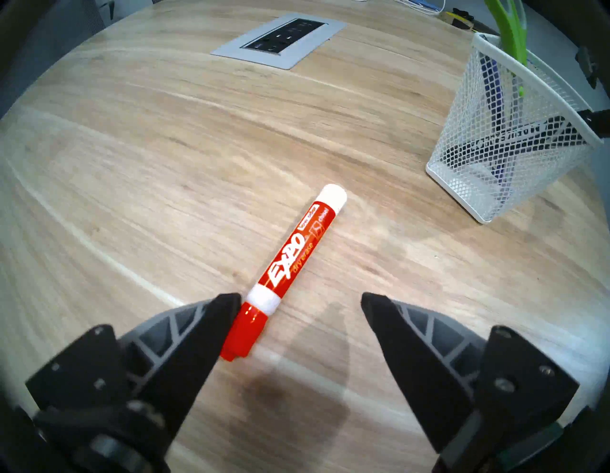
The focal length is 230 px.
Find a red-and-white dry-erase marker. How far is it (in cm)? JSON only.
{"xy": [263, 299], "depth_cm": 12.0}
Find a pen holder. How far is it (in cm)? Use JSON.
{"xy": [513, 133], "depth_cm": 11.3}
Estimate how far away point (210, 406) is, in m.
0.105
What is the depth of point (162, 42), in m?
0.305
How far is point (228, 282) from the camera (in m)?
0.137
